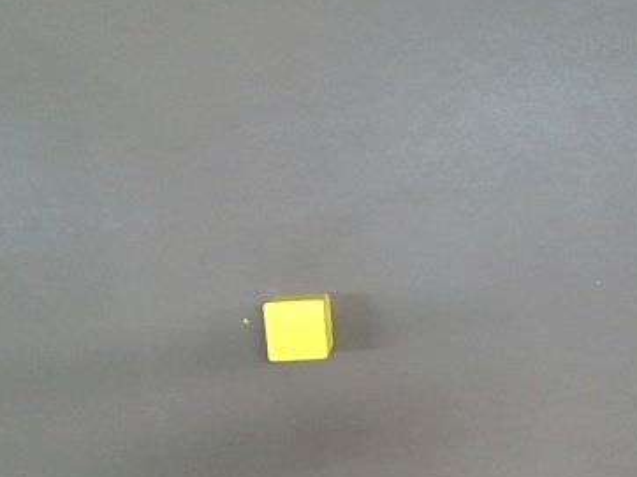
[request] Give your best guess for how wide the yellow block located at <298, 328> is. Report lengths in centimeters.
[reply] 5.6
